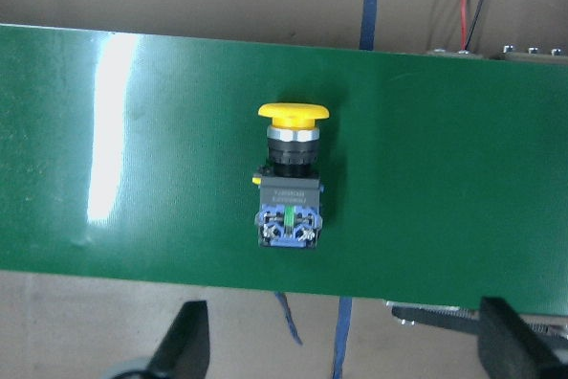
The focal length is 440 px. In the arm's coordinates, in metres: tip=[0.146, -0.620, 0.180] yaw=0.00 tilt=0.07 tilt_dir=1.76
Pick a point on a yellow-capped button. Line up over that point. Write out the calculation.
Yellow-capped button: at (294, 116)
Where the gripper would land: (330, 235)
Offset right in the picture ≈ -0.019 m
Offset up in the picture ≈ 0.073 m
Picture right, in the arm's axes = (cos(yaw), sin(yaw)) = (cos(0.00), sin(0.00)) = (1.000, 0.000)
Picture up, in the arm's axes = (-sin(yaw), cos(yaw)) = (0.000, 1.000)
Move = offset right × picture right + offset up × picture up = -0.019 × (1.000, 0.000) + 0.073 × (0.000, 1.000) = (-0.019, 0.073) m
New position = tip + move = (0.146, -0.620) + (-0.019, 0.073) = (0.127, -0.547) m
Distance to move = √((-0.019)² + 0.073²) = 0.075 m
Already lined up (within 0.02 m)? 0.075 ≥ 0.02, so no
